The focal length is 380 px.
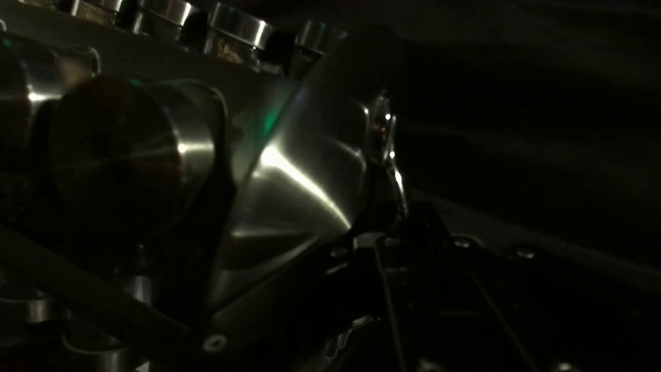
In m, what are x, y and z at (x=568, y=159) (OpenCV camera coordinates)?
(0.229, -0.027, 0.368)

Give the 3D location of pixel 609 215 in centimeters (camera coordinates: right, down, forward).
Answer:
(26.1, 2.6, 35.7)

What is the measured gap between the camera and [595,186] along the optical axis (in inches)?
14.19

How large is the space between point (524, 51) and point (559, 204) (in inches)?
6.14

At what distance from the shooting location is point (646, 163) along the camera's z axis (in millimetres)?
343

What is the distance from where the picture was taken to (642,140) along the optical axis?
1.127 ft

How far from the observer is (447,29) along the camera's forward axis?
41.0cm

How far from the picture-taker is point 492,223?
40.5 centimetres

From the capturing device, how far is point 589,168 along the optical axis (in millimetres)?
361

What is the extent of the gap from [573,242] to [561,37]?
0.199 metres

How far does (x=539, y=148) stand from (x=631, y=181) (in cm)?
8.2

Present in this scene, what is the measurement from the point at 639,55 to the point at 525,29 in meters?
0.099

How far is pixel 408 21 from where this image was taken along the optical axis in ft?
1.399

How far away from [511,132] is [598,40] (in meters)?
0.110

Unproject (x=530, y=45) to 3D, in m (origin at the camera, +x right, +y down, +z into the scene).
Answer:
(0.197, -0.142, 0.378)

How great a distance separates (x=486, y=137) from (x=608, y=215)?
0.132 meters

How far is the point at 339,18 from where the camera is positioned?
0.455 m

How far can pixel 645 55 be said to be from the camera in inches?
13.40
